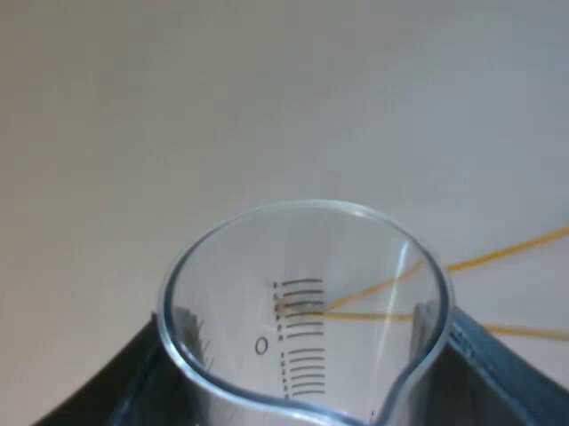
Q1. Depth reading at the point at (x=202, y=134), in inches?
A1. Depth: 32.3 inches.

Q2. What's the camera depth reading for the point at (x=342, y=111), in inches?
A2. I'd estimate 34.2 inches.

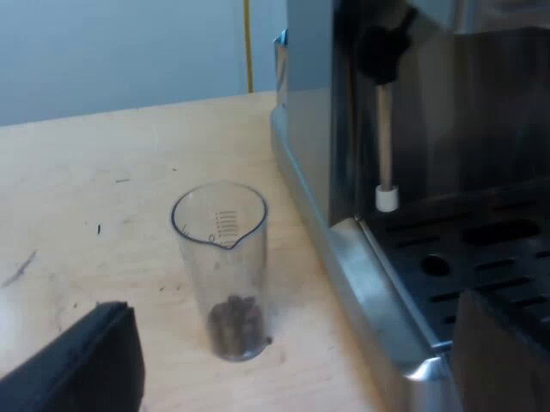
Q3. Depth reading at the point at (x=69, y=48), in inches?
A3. Depth: 35.3 inches.

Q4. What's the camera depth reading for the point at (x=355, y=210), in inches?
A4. I'd estimate 14.1 inches.

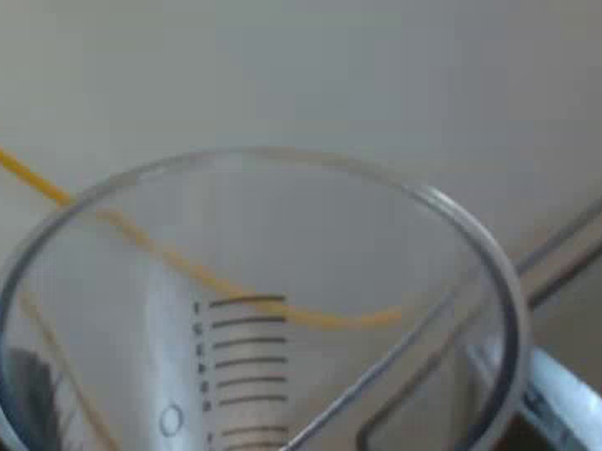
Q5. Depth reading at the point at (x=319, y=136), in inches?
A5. Depth: 41.0 inches.

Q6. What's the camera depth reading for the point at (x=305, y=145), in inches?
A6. I'd estimate 40.8 inches.

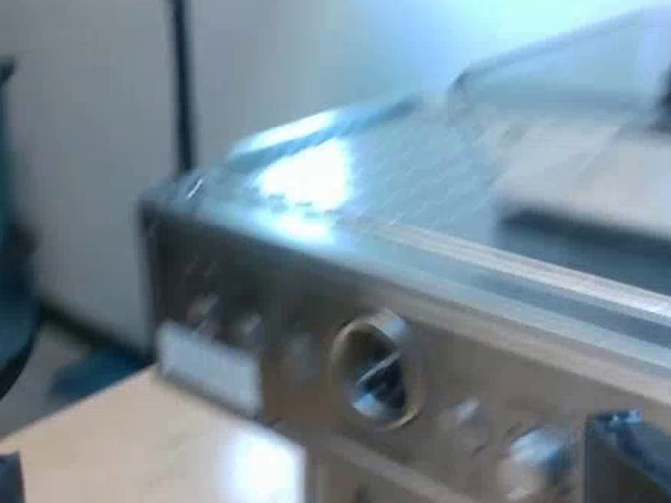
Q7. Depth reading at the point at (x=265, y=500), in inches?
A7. Depth: 29.2 inches.

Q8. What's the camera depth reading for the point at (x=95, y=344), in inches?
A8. I'd estimate 93.6 inches.

